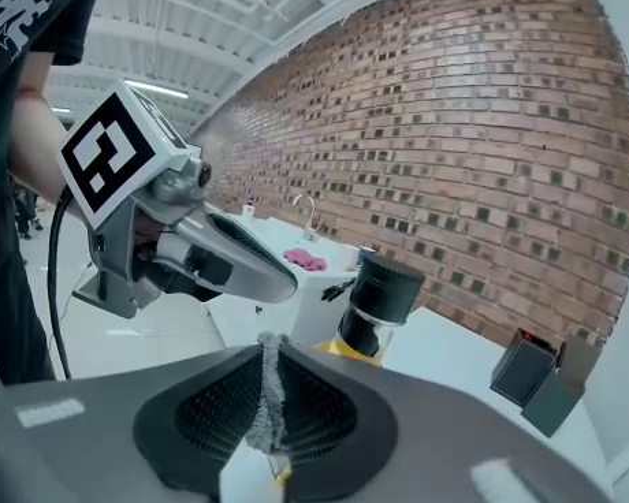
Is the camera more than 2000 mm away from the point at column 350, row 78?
no
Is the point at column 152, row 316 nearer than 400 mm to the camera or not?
no
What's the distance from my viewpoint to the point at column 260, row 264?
137 mm
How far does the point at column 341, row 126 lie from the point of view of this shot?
1072 mm
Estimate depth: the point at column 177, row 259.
114 mm
